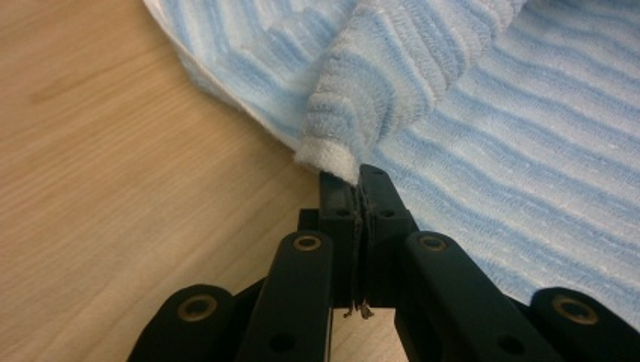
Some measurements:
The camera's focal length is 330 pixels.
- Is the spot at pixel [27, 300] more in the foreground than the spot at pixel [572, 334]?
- No
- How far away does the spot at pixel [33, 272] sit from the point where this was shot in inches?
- 5.1 inches
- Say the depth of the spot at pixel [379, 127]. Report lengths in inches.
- 5.5 inches
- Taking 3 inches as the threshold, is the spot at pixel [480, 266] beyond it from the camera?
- Yes
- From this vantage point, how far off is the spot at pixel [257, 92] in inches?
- 6.3 inches
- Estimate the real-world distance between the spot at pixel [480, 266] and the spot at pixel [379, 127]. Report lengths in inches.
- 2.9 inches
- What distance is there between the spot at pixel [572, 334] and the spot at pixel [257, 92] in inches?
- 5.8 inches
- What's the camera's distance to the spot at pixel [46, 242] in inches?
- 5.2 inches
